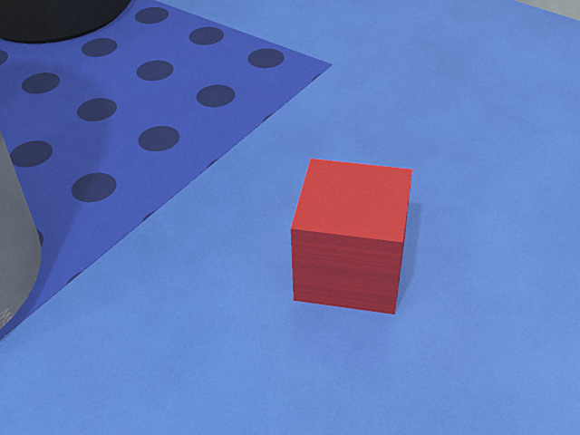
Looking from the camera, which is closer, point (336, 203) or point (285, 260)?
point (336, 203)

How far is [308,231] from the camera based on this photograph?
0.212 m

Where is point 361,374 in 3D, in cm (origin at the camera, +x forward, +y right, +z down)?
(21.4, 2.0, 4.4)

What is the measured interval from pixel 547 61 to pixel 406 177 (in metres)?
0.137

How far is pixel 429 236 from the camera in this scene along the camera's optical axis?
0.829 ft

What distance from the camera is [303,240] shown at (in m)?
0.215

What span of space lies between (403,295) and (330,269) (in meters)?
0.028

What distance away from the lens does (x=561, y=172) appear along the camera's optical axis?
0.899 feet

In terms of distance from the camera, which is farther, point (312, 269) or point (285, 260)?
point (285, 260)

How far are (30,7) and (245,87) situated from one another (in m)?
0.102

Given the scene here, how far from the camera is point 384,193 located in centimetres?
22.2

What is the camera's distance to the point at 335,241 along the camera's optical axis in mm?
213

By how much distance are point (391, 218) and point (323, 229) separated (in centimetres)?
2.0

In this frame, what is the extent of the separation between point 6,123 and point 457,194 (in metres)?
0.178

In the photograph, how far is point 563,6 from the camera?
46.9 cm

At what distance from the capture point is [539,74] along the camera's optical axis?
1.047ft

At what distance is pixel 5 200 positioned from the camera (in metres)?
0.213

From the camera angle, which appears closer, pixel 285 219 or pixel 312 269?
pixel 312 269

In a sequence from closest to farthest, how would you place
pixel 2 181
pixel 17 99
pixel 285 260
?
pixel 2 181 → pixel 285 260 → pixel 17 99

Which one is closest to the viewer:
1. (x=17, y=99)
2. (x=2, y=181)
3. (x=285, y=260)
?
(x=2, y=181)

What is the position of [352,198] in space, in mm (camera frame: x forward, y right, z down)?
(221, 18, -6)

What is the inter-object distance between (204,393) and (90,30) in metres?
0.204

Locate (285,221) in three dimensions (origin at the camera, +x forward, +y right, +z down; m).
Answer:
(0.260, -0.001, 0.001)
